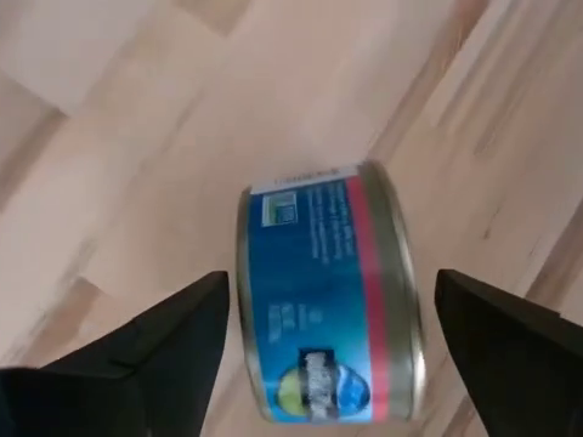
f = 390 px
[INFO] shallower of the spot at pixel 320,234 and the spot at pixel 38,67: the spot at pixel 320,234
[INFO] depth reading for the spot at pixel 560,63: 18.8 centimeters
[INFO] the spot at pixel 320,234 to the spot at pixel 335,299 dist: 1.7 centimeters
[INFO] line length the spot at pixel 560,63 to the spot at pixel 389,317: 17.4 centimeters
